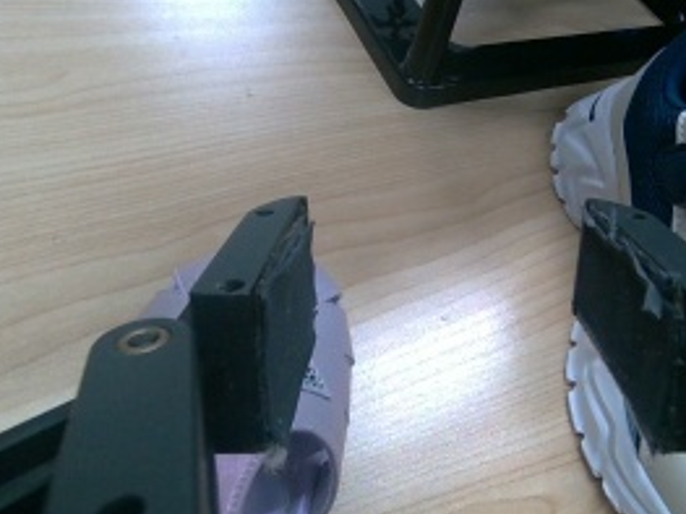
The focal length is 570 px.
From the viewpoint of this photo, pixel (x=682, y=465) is 0.158 m away.
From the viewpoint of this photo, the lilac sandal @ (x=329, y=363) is 0.159 m away.
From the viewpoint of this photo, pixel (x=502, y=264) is 0.236 m away.
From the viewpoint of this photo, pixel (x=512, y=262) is 0.238 m away.
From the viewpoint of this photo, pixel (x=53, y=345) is 0.193 m away.
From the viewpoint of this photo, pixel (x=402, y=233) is 0.237 m away.
